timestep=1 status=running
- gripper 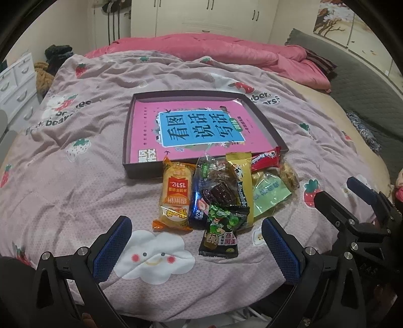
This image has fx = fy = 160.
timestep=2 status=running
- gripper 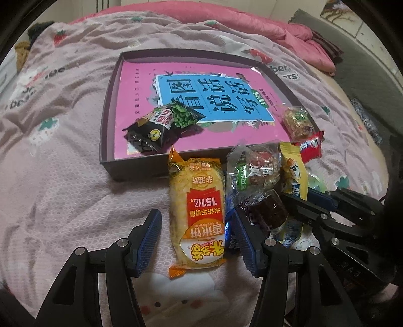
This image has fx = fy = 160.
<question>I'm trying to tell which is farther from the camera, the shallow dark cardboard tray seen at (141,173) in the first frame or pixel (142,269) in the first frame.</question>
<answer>The shallow dark cardboard tray seen at (141,173) in the first frame</answer>
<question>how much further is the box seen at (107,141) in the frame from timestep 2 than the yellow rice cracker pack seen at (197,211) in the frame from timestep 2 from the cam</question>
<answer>Approximately 0.8 inches</answer>
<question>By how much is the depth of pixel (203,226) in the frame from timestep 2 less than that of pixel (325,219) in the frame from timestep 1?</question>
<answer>4.2 inches</answer>
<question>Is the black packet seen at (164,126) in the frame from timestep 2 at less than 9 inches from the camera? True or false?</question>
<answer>True</answer>
